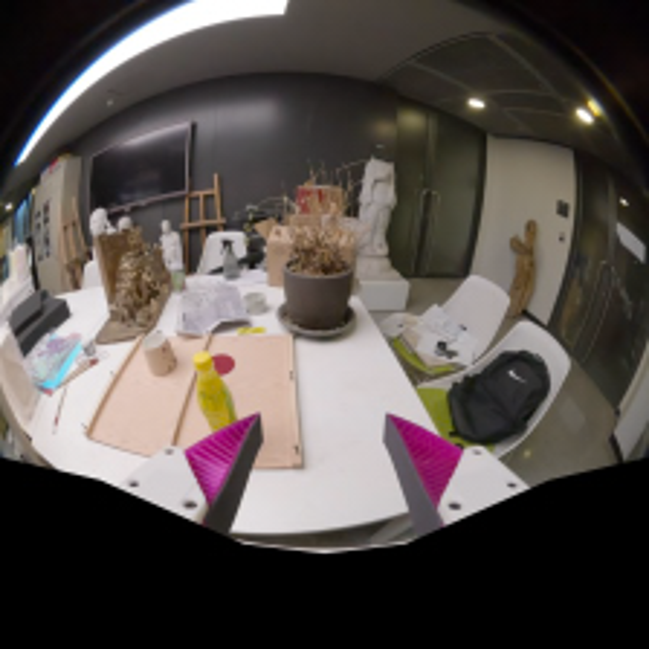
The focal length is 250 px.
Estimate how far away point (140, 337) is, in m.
0.721
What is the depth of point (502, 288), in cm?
320.3
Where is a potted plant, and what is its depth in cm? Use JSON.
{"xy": [320, 282], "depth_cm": 73.0}
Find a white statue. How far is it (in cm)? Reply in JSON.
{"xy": [378, 204], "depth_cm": 225.4}
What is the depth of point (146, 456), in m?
0.386
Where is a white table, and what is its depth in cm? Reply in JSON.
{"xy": [334, 392], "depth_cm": 62.1}
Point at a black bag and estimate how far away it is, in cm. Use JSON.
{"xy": [499, 401], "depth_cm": 76.8}
